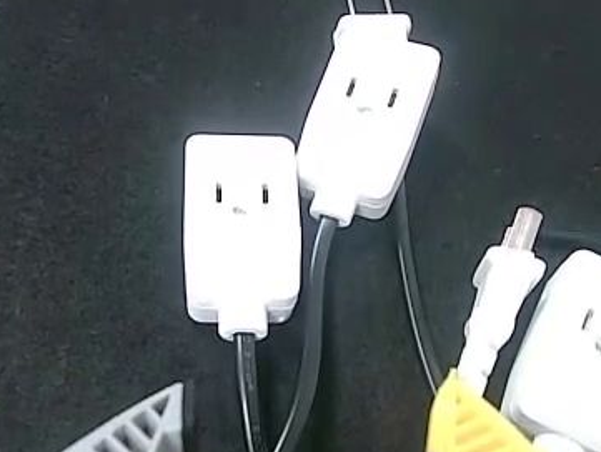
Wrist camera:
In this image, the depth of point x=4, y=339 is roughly 185 millimeters.
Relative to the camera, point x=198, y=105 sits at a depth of 234 millimeters.
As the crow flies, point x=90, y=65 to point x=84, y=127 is 24 millimeters.
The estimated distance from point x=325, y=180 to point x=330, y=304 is 33 millimeters.
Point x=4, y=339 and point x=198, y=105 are 92 millimeters apart.
